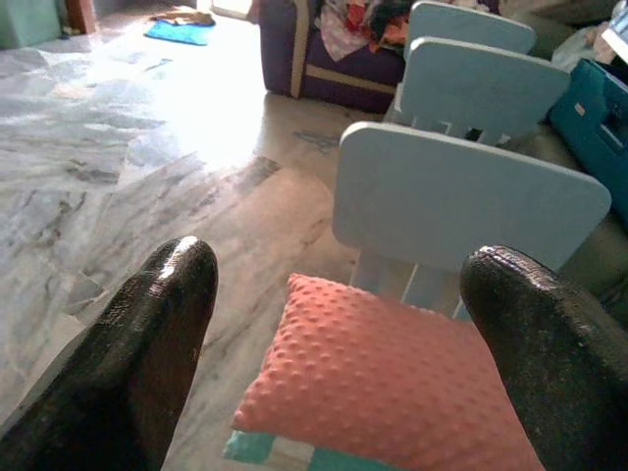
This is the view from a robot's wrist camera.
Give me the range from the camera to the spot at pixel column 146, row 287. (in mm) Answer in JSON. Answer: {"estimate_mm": 74}
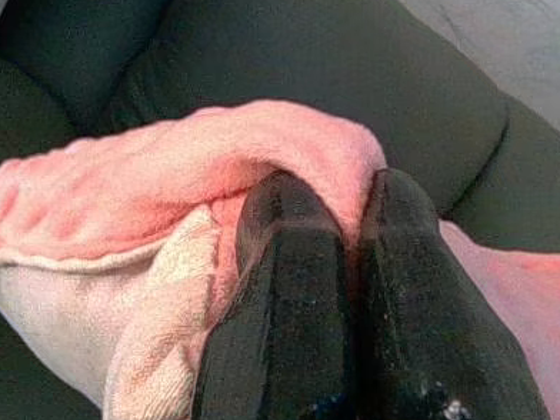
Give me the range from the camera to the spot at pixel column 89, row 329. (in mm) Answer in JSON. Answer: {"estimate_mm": 143}
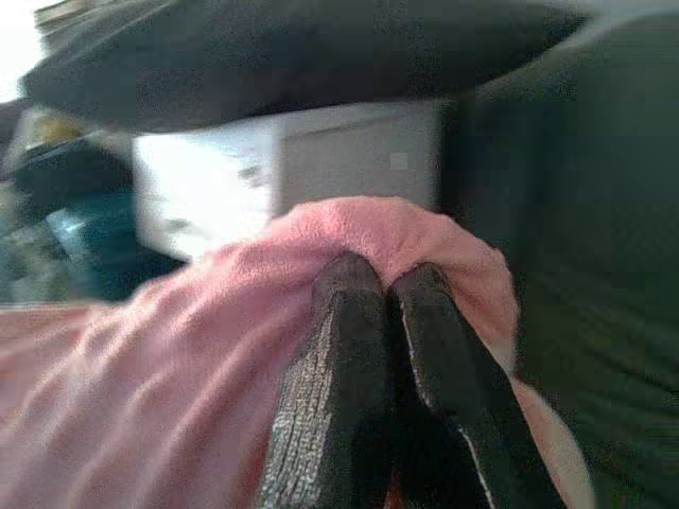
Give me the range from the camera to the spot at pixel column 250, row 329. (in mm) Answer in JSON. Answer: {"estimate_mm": 101}
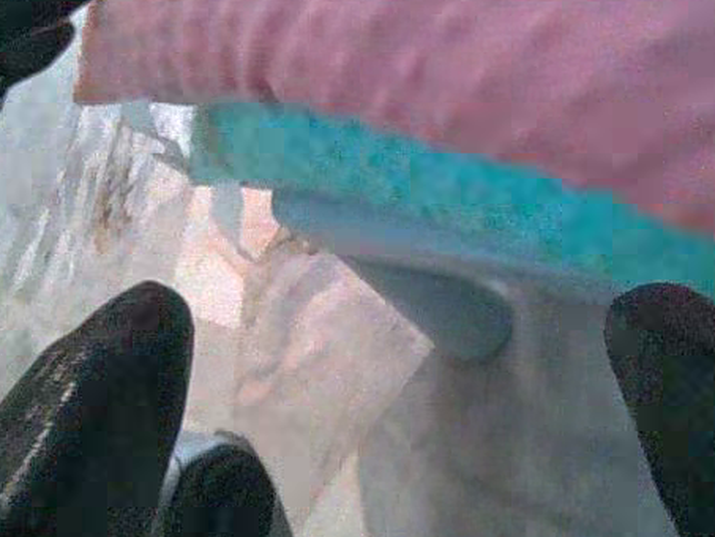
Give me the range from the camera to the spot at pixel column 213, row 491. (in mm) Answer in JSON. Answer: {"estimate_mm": 380}
